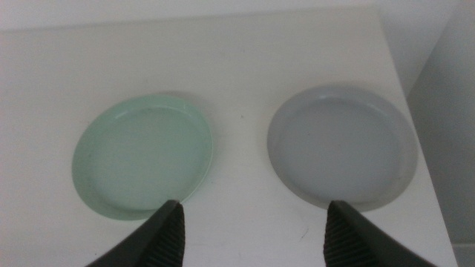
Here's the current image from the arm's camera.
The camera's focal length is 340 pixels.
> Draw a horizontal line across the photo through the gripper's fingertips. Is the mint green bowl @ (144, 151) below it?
No
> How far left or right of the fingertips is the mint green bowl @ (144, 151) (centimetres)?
Left: 13.6 centimetres
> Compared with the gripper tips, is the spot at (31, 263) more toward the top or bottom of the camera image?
Bottom
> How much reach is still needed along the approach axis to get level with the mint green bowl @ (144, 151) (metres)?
Around 0.324 metres
